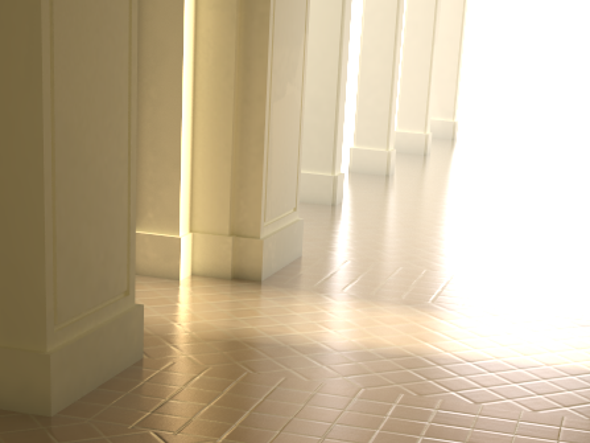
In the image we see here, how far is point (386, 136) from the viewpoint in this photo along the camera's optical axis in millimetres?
20529

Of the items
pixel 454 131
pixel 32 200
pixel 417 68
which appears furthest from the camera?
pixel 454 131

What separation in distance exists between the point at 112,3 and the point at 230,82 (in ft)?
11.4

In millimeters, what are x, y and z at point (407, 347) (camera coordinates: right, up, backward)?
(948, -1054, -9717)

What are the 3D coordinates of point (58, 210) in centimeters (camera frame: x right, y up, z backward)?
(-149, 5, -758)

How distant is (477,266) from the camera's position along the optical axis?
1326cm

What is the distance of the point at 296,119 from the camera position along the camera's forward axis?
41.6 feet

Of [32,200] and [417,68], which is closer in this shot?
[32,200]

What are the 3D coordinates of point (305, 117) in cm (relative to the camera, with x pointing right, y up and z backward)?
(17, 145, -1691)

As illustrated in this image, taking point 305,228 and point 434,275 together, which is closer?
point 434,275

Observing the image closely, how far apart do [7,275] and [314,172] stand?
9728mm

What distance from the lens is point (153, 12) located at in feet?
37.3

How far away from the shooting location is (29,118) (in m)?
7.33

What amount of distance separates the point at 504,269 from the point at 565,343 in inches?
123

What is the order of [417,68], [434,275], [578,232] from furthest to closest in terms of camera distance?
[417,68] > [578,232] > [434,275]

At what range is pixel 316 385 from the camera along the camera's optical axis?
28.0ft

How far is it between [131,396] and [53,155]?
1.74 meters

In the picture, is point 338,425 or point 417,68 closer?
point 338,425

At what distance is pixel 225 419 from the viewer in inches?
303

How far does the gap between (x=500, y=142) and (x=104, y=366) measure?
68.9 feet

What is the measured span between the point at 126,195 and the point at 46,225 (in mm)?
1191

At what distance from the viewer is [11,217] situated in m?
7.48

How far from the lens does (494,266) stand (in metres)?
13.3
